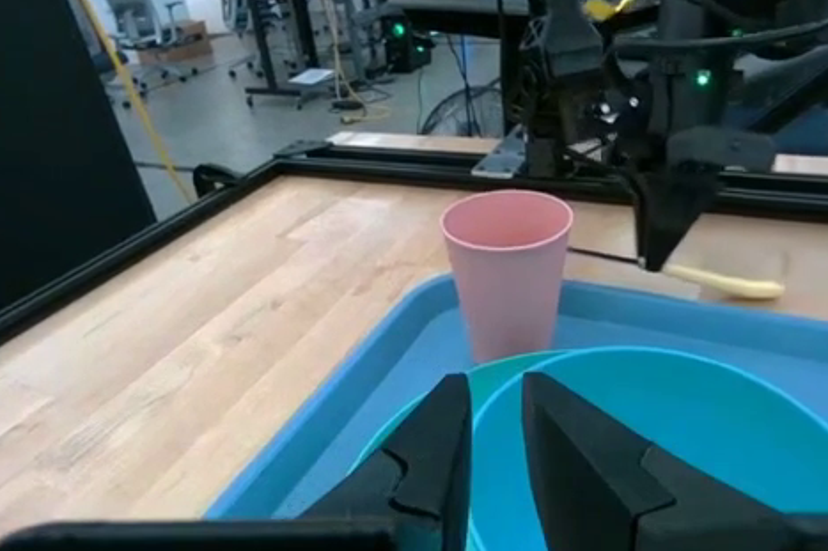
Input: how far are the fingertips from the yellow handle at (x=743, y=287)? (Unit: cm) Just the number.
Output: 40.4
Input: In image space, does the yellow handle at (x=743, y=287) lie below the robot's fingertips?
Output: no
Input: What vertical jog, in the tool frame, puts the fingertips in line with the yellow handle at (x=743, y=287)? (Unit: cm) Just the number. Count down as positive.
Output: 9.3
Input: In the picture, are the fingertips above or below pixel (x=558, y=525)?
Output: above
